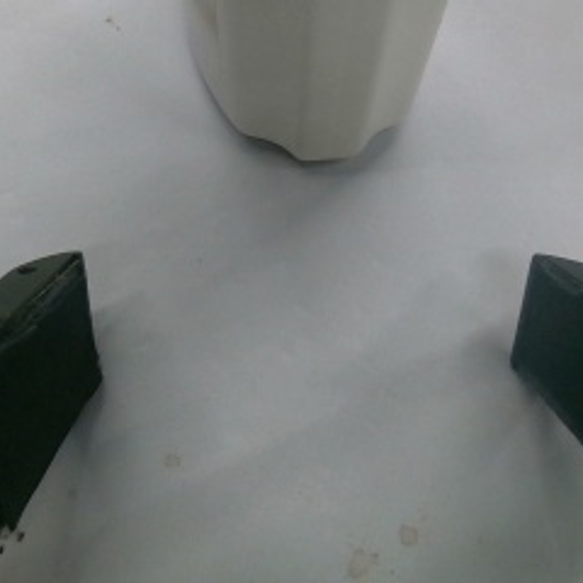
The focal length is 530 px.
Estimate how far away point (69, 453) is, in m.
0.094
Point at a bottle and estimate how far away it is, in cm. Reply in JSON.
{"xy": [309, 64], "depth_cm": 9.7}
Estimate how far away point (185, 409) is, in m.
0.098
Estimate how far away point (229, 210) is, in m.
0.116
